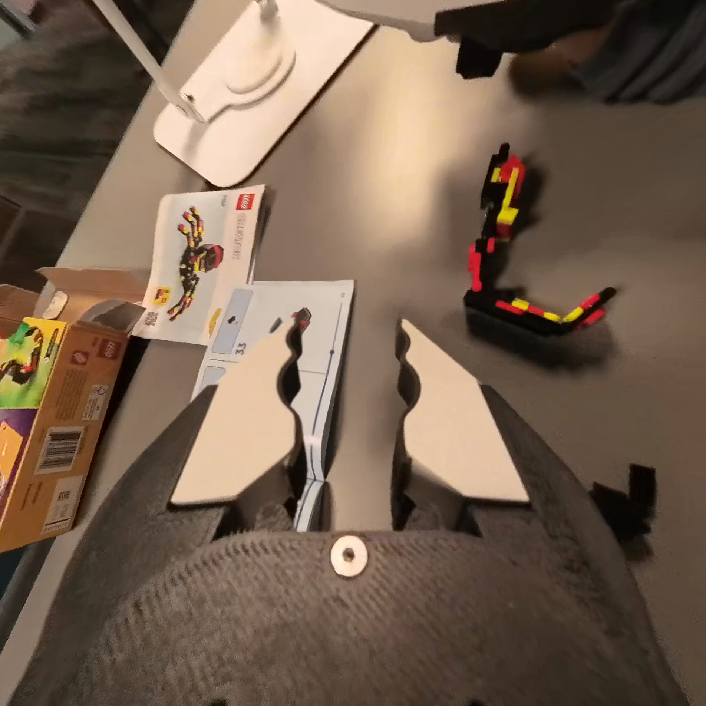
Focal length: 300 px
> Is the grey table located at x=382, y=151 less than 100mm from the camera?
No.
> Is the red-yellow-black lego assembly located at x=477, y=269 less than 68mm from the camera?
No.
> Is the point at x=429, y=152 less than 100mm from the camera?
No.
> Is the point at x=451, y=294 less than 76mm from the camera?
No.
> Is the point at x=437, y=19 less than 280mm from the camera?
Yes.
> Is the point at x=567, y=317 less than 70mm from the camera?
No.
